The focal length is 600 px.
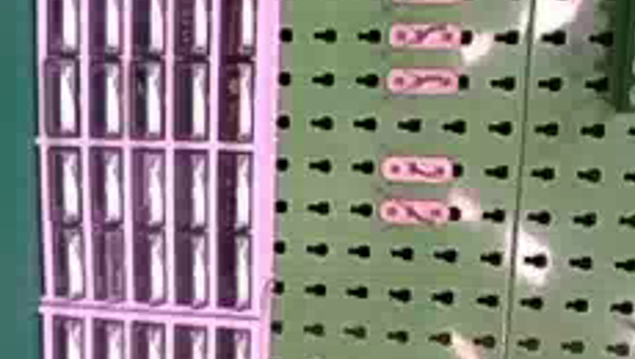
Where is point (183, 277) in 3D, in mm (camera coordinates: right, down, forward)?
(-131, 96, 572)

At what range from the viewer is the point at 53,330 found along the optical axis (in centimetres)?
56.9

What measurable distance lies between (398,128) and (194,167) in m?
0.259

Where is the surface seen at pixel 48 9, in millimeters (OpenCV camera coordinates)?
(-253, -161, 539)

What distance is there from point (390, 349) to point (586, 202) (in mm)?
277

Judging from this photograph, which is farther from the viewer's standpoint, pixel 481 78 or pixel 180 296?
pixel 481 78

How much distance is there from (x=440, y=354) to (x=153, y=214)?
1.261 ft

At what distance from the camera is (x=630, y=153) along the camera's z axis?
0.694 metres

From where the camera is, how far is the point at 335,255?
71.2cm

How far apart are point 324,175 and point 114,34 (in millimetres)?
285

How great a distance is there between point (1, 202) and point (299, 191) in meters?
0.327

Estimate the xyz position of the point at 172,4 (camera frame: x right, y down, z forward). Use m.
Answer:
(-0.132, -0.160, 0.535)

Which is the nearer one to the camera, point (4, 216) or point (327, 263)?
point (4, 216)

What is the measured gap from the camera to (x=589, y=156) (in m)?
0.695

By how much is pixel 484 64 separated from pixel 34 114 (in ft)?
1.576

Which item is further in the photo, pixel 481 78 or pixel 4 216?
pixel 481 78

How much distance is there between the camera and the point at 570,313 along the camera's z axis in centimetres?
71.3

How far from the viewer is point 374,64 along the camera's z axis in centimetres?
69.0

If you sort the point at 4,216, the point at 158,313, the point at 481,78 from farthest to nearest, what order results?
the point at 481,78 → the point at 158,313 → the point at 4,216

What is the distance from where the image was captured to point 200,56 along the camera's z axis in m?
0.543

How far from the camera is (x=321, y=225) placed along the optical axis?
2.325 feet

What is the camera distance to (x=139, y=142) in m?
0.548

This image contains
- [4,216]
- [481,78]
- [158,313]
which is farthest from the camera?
[481,78]
